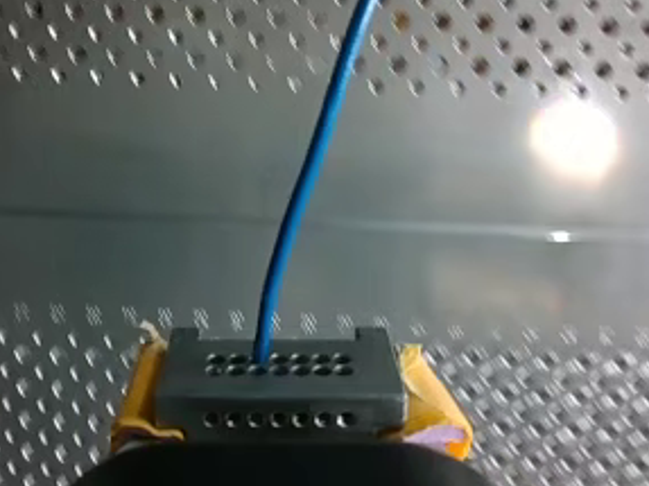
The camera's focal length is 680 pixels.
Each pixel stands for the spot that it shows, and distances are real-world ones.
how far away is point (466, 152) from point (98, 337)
22.2 centimeters.
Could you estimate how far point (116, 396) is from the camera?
37.8 centimeters.
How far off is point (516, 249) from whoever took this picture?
36.9 centimeters.
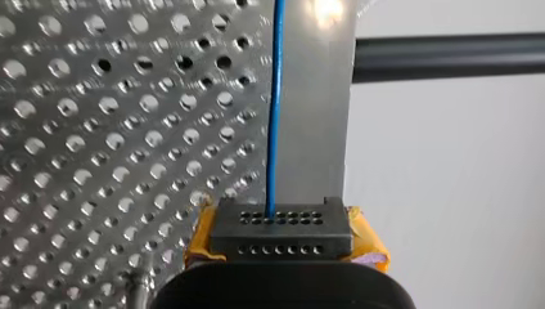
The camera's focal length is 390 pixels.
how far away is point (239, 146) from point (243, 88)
3.3 centimeters.
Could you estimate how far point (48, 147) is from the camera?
20.4 centimeters.
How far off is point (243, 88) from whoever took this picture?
20.9 centimeters.
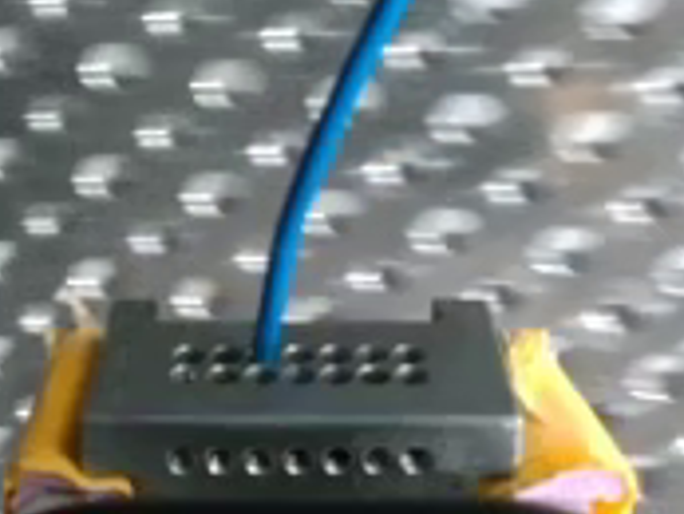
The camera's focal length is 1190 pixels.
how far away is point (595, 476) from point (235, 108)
10.4 centimeters.
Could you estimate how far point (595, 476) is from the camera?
11.3 centimeters.
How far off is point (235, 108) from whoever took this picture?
19.7 centimeters.
